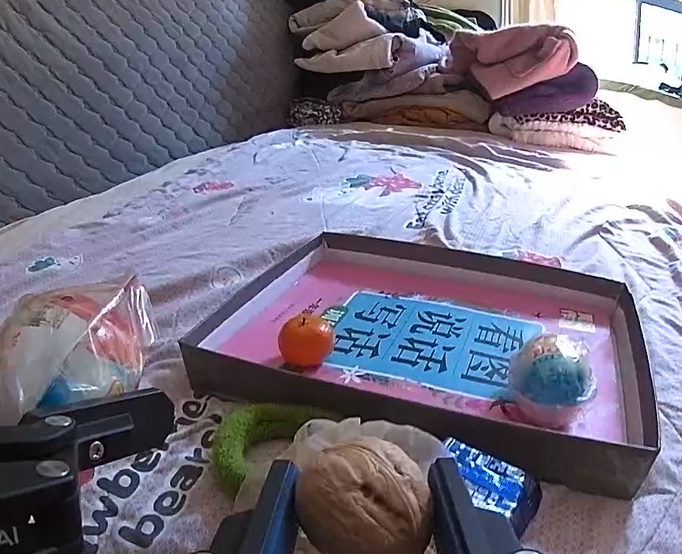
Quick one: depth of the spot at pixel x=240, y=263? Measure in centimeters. 46.5
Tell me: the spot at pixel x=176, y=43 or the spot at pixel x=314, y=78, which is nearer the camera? spot at pixel x=176, y=43
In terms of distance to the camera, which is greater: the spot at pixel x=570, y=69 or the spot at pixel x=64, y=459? spot at pixel x=570, y=69
